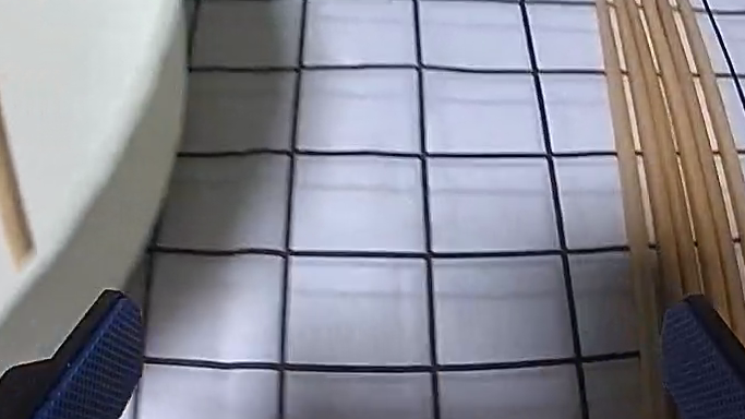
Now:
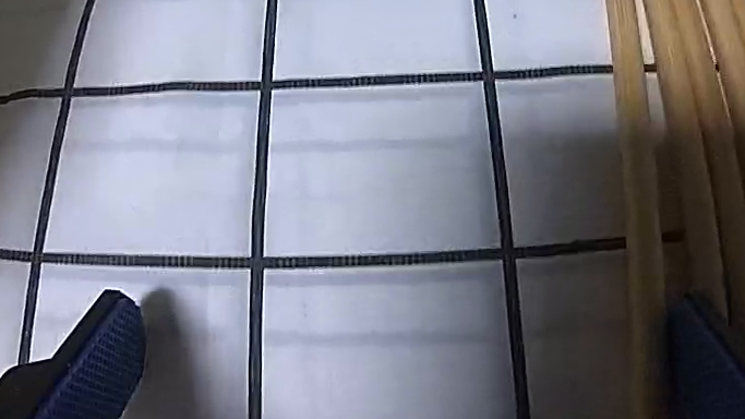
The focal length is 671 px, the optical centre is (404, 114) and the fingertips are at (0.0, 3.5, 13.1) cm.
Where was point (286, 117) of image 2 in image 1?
[402, 196]
